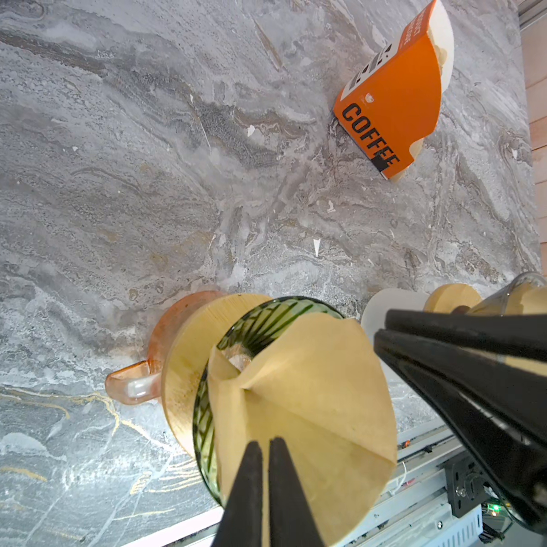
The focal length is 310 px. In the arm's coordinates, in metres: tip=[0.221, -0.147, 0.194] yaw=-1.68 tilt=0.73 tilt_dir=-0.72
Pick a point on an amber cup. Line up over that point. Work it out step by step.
Amber cup: pixel (134, 384)
Spot straight below the gripper: (160, 370)
Gap right in the picture ≈ -0.027 m
Gap up in the picture ≈ 0.004 m
Picture right, in the arm's axes = (cos(yaw), sin(yaw)) = (cos(-1.68), sin(-1.68)) = (-0.109, -0.994)
Picture up, in the arm's axes = (-sin(yaw), cos(yaw)) = (0.994, -0.109)
Move = gap right × picture right + gap up × picture up = -0.027 × (-0.109, -0.994) + 0.004 × (0.994, -0.109) = (0.007, 0.026) m
Goal = tip + move = (0.221, -0.147) + (0.007, 0.026) = (0.228, -0.121) m
Length of the move = √(0.007² + 0.026²) = 0.027 m
Lined up before moving (within 0.02 m)? 0.027 ≥ 0.02, so no
